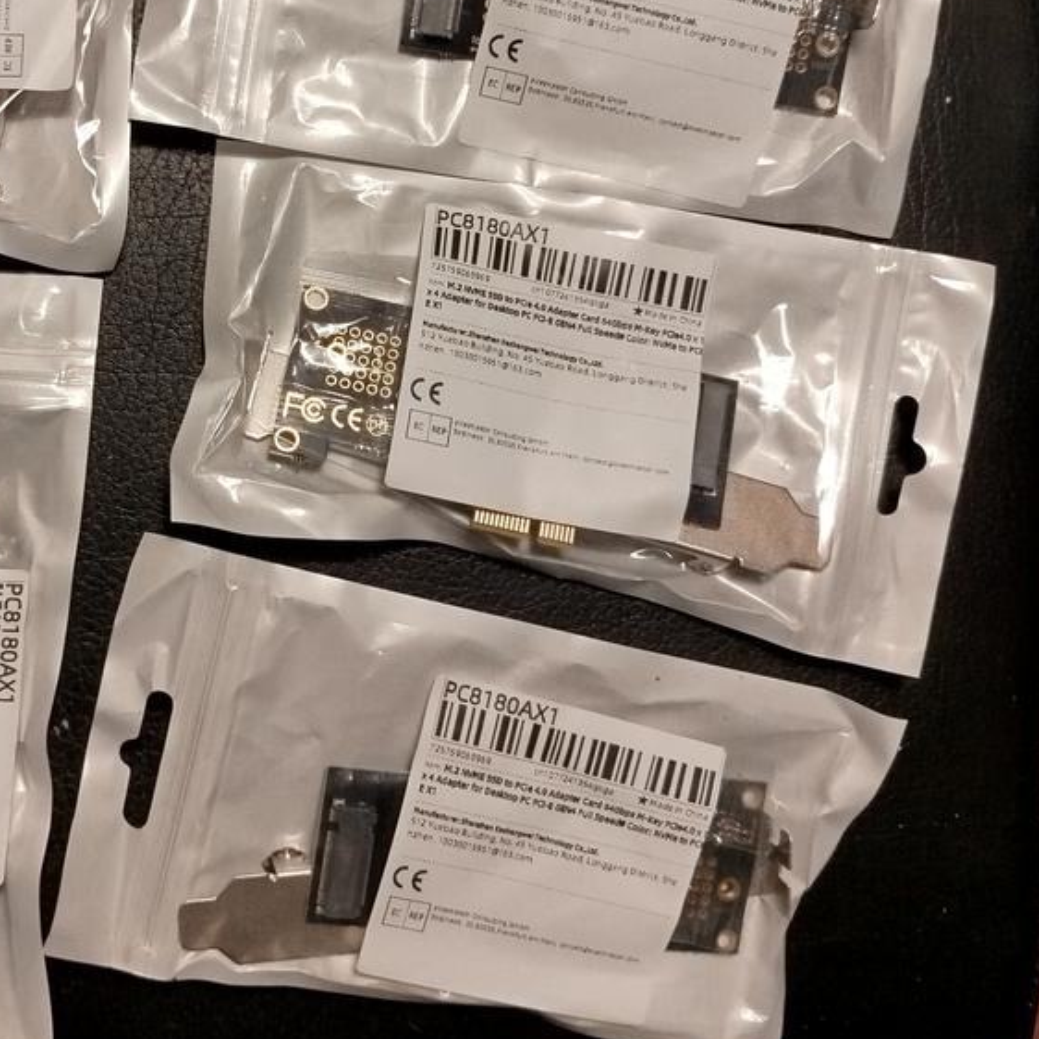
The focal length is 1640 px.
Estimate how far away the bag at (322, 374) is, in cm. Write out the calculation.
Edges: (201, 342), (962, 472)
Physical span ≈ 15.3 cm
Span in pixels = √((962 − 201)² + (472 − 342)²) = 772 px
Depth = focal length × physical span ÷ span in pixels = 1640 × 15.3 ÷ 772 = 32.5 cm
